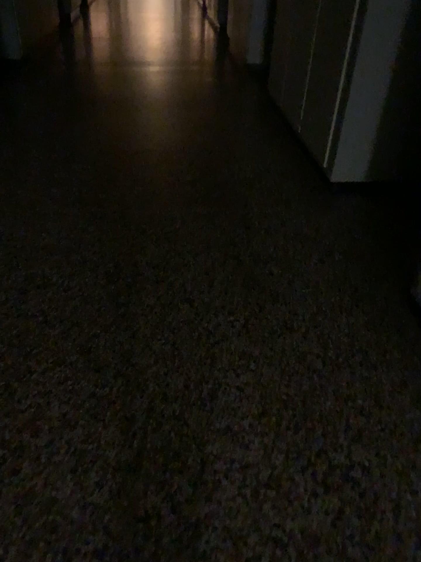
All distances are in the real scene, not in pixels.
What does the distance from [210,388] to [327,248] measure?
1164 millimetres

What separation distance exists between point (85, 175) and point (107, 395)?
1.90 meters

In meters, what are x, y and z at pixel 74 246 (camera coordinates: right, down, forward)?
(-0.70, -0.15, 2.40)

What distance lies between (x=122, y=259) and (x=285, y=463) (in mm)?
1286

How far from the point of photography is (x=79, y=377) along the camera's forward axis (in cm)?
170

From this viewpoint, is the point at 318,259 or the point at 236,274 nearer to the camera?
the point at 236,274

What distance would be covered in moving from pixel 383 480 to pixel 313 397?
0.35 m

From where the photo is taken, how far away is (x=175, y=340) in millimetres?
1878

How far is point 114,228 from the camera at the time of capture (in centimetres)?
257

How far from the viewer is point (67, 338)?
1.86 metres

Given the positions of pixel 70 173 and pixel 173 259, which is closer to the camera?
pixel 173 259

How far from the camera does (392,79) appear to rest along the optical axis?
259 cm

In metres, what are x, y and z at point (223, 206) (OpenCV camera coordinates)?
(0.09, -0.42, 2.83)

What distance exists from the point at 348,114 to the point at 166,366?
1.86m

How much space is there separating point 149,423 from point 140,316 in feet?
1.80

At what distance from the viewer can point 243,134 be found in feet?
12.9

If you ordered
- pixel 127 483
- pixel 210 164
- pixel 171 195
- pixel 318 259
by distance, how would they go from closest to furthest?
pixel 127 483 → pixel 318 259 → pixel 171 195 → pixel 210 164

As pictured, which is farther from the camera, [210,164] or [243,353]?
[210,164]

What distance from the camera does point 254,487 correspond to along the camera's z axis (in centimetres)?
138

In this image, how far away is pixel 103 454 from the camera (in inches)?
57.0

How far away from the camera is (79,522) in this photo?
4.19 feet

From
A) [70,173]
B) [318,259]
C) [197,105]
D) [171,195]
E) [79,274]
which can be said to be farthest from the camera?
[197,105]

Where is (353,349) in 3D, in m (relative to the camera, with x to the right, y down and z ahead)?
(0.58, 0.30, 1.88)
